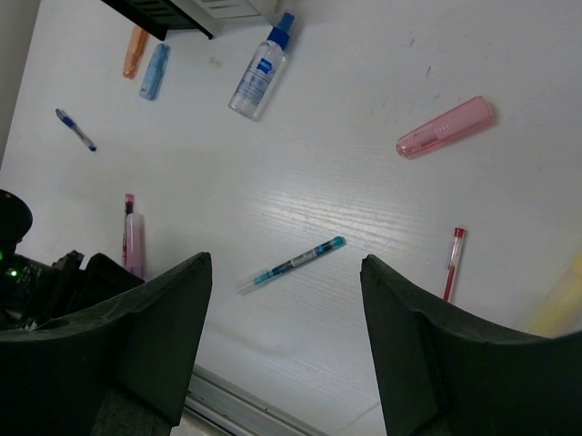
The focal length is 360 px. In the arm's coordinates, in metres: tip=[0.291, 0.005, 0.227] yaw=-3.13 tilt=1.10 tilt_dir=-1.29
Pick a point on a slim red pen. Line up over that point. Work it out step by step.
Slim red pen: pixel (459, 232)
Going straight down, the gripper lands at: (399, 269)
Offset right in the image ~ 0.054 m
Offset up in the image ~ 0.031 m
Image right, in the arm's axes = (cos(yaw), sin(yaw)) = (cos(-3.13), sin(-3.13)) = (-1.000, -0.012)
Image up, in the arm's axes = (-sin(yaw), cos(yaw)) = (0.012, -1.000)
Move = offset right * image right + offset up * image up = 0.054 * (-1.000, -0.012) + 0.031 * (0.012, -1.000) = (-0.054, -0.032) m
New position = tip + move = (0.291, 0.005) + (-0.054, -0.032) = (0.237, -0.027) m
Distance to move = sqrt((-0.054)**2 + (-0.032)**2) = 0.063 m
Lined up before moving (within 0.02 m)? 0.063 >= 0.02, so no
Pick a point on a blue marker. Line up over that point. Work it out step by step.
Blue marker: pixel (264, 277)
Going straight down, the gripper lands at: (399, 269)
Offset right in the image ~ -0.148 m
Offset up in the image ~ -0.008 m
Image right, in the arm's axes = (cos(yaw), sin(yaw)) = (cos(-3.13), sin(-3.13)) = (-1.000, -0.012)
Image up, in the arm's axes = (-sin(yaw), cos(yaw)) = (0.012, -1.000)
Move = offset right * image right + offset up * image up = -0.148 * (-1.000, -0.012) + (-0.008) * (0.012, -1.000) = (0.148, 0.010) m
New position = tip + move = (0.291, 0.005) + (0.148, 0.010) = (0.439, 0.015) m
Distance to move = sqrt(0.148**2 + 0.010**2) = 0.148 m
Lined up before moving (within 0.02 m)? 0.148 >= 0.02, so no
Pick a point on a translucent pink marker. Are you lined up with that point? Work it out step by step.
Translucent pink marker: pixel (474, 115)
Going straight down, the gripper lands at: (399, 269)
Offset right in the image ~ 0.075 m
Offset up in the image ~ 0.131 m
Image right, in the arm's axes = (cos(yaw), sin(yaw)) = (cos(-3.13), sin(-3.13)) = (-1.000, -0.012)
Image up, in the arm's axes = (-sin(yaw), cos(yaw)) = (0.012, -1.000)
Move = offset right * image right + offset up * image up = 0.075 * (-1.000, -0.012) + 0.131 * (0.012, -1.000) = (-0.073, -0.132) m
New position = tip + move = (0.291, 0.005) + (-0.073, -0.132) = (0.218, -0.127) m
Distance to move = sqrt((-0.073)**2 + (-0.132)**2) = 0.151 m
Lined up (within 0.02 m)? 0.151 >= 0.02, so no
